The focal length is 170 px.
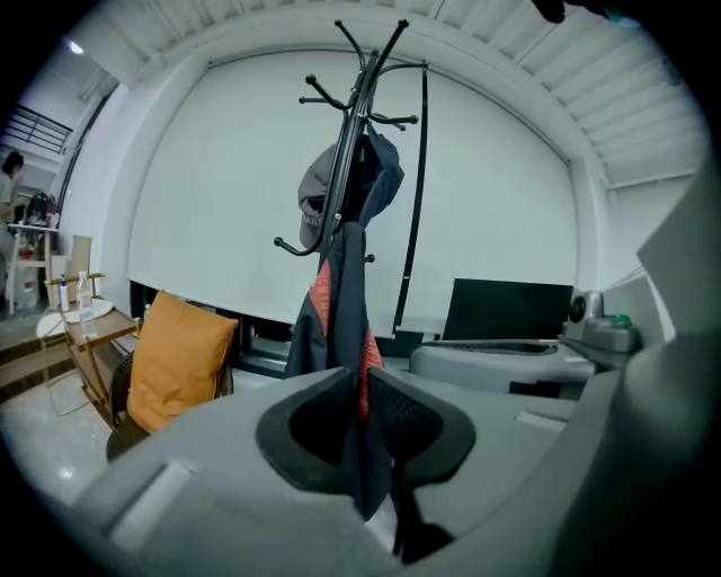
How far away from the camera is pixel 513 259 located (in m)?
0.788

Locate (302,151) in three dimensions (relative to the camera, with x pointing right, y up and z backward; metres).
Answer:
(-0.266, 0.626, -0.647)

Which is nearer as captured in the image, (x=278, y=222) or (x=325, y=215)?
(x=325, y=215)

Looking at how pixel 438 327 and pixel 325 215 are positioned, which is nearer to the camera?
pixel 325 215

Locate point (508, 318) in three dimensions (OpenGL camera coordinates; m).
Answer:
(0.389, -0.084, -0.357)

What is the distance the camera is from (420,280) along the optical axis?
733mm

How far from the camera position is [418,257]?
726 millimetres

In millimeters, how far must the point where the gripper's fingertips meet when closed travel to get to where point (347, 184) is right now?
309

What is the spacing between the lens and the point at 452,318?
508mm

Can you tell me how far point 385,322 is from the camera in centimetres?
73.3

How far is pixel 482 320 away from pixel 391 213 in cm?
54.4

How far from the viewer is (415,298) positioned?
0.737 meters

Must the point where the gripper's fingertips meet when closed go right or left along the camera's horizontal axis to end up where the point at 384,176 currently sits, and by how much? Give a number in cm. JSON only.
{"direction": "right", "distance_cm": 3.6}

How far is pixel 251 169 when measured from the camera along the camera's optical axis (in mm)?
631

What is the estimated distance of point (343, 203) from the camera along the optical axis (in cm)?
29.2

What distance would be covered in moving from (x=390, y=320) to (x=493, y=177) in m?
1.031

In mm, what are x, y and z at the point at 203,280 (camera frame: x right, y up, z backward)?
(-742, 29, -640)

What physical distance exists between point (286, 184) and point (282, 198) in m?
0.072

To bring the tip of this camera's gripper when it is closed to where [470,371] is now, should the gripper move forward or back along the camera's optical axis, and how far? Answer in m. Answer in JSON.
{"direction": "back", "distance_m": 0.040}

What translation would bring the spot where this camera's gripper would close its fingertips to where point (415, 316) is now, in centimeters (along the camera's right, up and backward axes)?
(24.2, -8.2, -63.2)

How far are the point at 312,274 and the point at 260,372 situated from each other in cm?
63.3

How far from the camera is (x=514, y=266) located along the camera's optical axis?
79.1cm

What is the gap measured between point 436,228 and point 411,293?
0.326 metres

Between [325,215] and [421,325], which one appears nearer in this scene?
[325,215]

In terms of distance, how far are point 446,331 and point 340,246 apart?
0.499 metres
